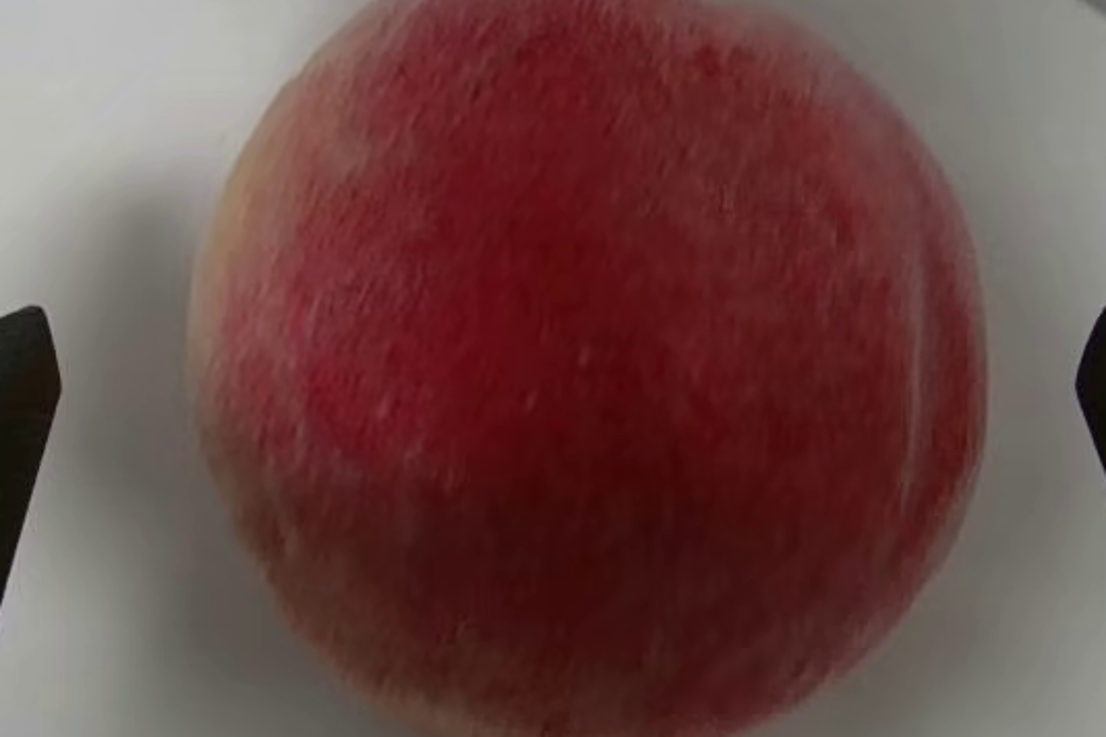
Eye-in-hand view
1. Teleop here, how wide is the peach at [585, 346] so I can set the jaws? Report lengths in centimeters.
Something like 6.7 centimeters.
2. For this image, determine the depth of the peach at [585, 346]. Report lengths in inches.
Maybe 3.7 inches.
